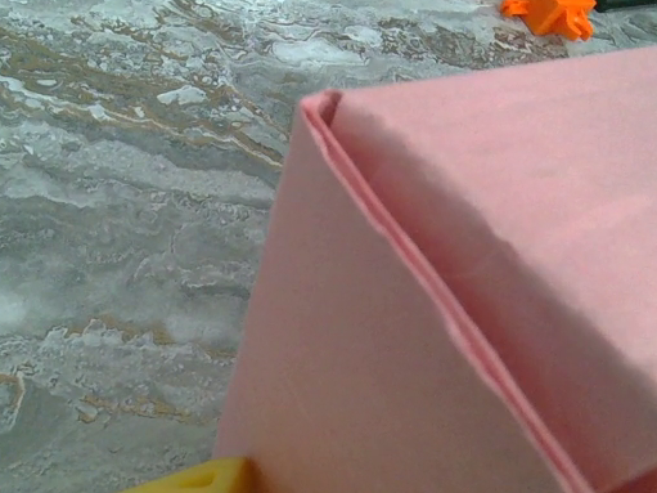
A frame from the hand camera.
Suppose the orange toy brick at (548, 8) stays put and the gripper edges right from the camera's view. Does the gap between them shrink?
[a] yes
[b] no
a

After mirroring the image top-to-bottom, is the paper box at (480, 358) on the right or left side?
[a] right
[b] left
a

